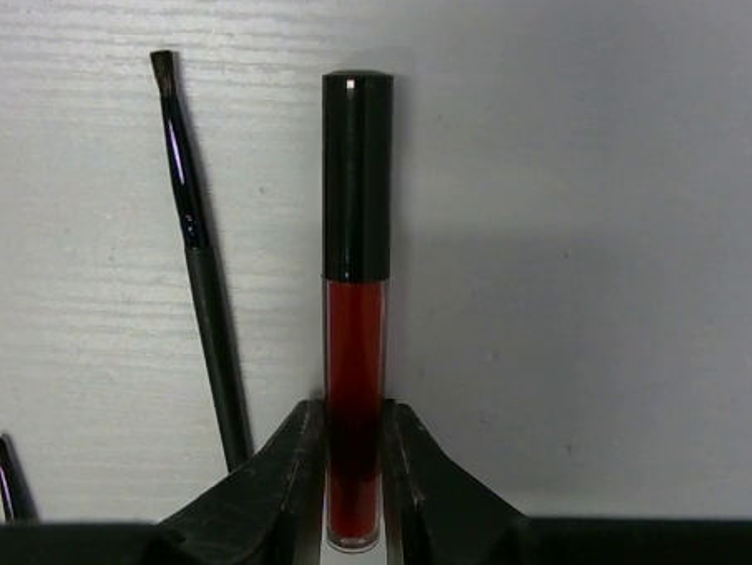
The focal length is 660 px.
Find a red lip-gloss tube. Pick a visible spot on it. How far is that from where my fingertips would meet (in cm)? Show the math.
Where the fingertips would meet: pixel (353, 416), depth: about 14.9 cm
Red lip-gloss tube: pixel (356, 98), depth: about 11.3 cm
Forward = object depth - fingertip depth = 11.3 - 14.9 = -3.6 cm
Right of the fingertips: about 0.1 cm
Down from the fingertips: about -6.0 cm
Total distance = sqrt(forward^2 + right^2 + down^2) = sqrt((-3.6)^2 + 0.1^2 + (-6.0)^2) = 7.0 cm
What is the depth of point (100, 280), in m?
0.141
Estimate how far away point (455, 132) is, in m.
0.125
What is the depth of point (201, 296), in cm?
13.7
